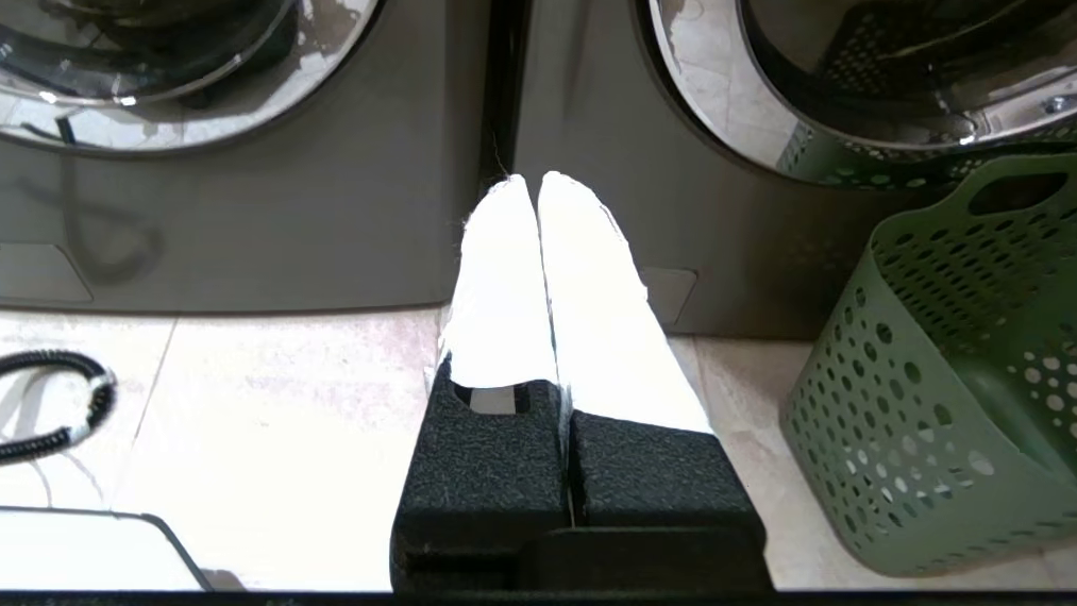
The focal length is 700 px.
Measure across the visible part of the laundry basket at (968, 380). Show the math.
Actual size ≈ 33.8 cm
Opposite edges: (968, 177), (968, 560)
Apparent size = 560 - 177 = 383 px
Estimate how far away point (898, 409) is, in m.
0.59
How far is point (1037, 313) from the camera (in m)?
0.81
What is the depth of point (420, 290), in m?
0.87
